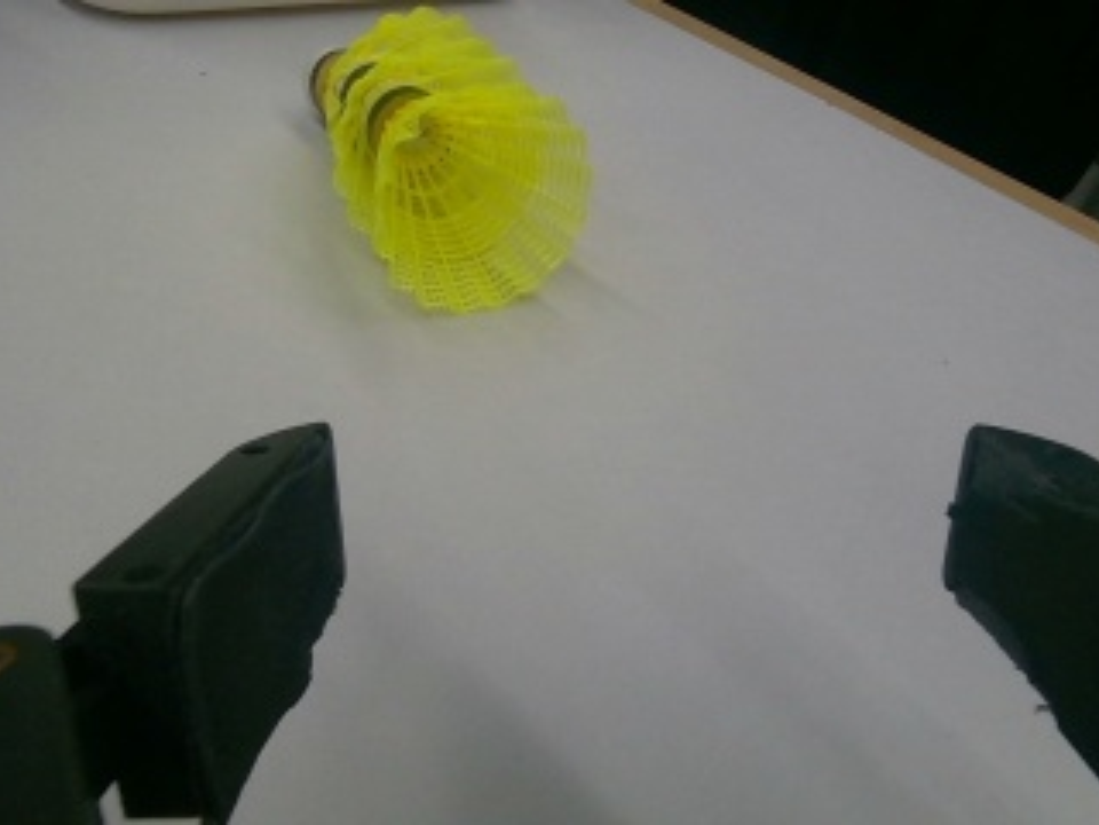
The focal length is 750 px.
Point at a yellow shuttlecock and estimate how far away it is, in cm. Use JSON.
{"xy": [461, 166], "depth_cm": 21.9}
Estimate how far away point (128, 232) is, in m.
0.211
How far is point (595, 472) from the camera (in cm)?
18.4
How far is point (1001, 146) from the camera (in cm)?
153.5
